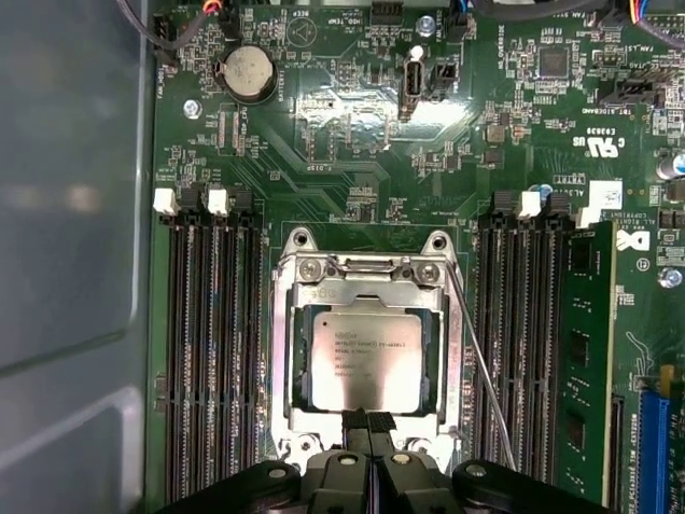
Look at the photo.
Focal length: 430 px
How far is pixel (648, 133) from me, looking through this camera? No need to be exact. about 17cm
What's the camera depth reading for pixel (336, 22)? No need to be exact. about 17cm
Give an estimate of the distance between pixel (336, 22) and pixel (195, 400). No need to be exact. about 16cm
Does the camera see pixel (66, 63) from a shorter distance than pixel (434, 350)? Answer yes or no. yes
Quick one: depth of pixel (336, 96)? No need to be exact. about 17cm
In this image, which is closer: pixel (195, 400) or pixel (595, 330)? pixel (595, 330)
